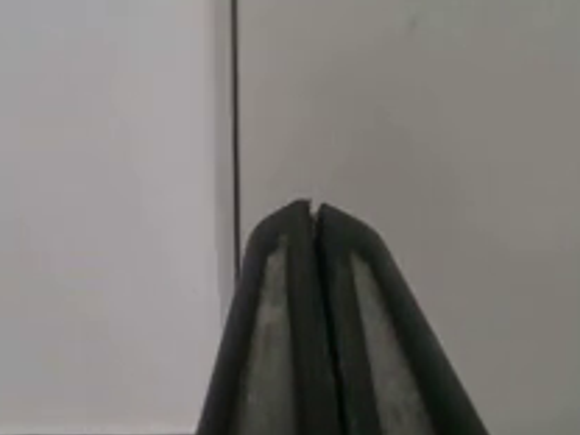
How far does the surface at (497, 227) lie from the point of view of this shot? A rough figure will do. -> about 22 inches
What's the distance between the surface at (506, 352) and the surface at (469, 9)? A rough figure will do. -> about 10 inches
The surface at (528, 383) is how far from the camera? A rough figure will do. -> about 26 inches
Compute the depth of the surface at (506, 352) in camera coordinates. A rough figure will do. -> about 25 inches
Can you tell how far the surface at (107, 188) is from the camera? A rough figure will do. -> about 35 inches
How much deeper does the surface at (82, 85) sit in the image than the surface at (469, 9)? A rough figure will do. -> about 14 inches
